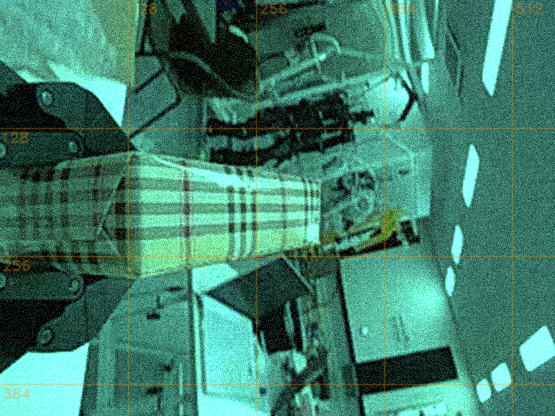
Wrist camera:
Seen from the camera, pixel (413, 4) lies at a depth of 5.34 m.
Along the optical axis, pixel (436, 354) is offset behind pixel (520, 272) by 2.87 m.
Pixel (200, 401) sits 0.97 m from the camera.
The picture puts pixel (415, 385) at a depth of 6.99 m.
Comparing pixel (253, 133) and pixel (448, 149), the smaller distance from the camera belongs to pixel (253, 133).
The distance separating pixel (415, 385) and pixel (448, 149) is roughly 4.02 m.
